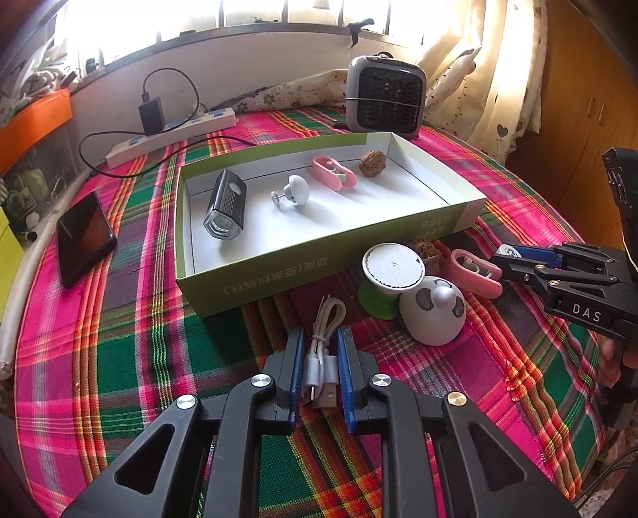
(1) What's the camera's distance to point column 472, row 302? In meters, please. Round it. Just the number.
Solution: 0.15
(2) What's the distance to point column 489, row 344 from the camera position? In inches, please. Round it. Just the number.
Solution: 5
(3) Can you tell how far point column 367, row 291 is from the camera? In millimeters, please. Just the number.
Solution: 137
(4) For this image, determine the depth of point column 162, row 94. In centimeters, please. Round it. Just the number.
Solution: 34
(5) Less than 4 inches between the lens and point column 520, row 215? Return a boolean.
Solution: False
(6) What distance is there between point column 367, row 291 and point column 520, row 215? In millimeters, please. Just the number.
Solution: 262
